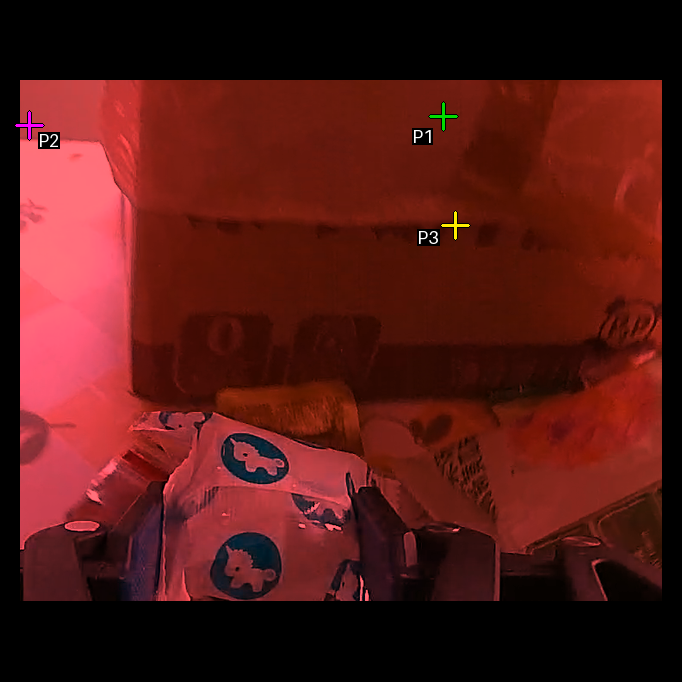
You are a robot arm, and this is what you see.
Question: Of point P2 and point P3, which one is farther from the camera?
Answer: Point P2

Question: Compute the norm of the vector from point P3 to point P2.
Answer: 130 centimetres

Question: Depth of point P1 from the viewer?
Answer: 20 centimetres

